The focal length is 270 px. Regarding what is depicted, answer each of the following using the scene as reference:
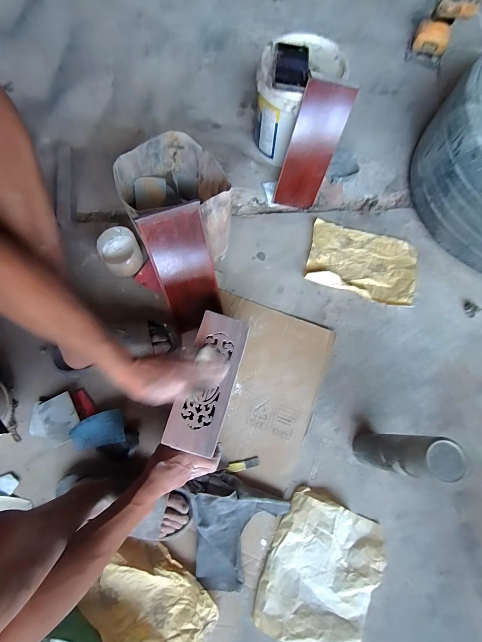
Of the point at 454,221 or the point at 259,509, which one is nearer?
the point at 259,509

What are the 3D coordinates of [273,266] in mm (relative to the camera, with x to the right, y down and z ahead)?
(73, -117, 736)

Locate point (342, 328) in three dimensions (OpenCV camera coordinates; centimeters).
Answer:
(23.7, 3.6, 69.2)

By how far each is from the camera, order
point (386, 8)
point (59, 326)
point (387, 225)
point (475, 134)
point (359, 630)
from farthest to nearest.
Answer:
point (386, 8) > point (387, 225) > point (475, 134) > point (359, 630) > point (59, 326)

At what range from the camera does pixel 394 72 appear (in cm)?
104.2

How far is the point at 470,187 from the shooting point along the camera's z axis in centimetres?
68.8

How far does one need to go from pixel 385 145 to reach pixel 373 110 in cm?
12.0

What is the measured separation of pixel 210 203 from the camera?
0.54 m

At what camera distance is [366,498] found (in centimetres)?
54.2

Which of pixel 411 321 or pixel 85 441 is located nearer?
pixel 85 441

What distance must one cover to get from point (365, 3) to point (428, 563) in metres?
1.64

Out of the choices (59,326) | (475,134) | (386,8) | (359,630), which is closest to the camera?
(59,326)

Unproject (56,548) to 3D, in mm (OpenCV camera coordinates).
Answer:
(-220, 272, 263)

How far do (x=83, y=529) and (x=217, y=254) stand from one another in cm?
58.3

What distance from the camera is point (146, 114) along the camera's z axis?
904 mm

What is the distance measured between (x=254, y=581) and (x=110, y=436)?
0.41m

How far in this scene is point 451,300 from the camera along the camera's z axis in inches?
29.28

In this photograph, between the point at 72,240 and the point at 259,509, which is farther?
the point at 72,240

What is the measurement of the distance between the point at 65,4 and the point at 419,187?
51.94 inches

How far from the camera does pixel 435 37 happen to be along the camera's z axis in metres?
1.01

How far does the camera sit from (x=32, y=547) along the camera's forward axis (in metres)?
0.23

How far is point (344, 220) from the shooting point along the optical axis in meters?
0.83

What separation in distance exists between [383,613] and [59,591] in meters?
0.60
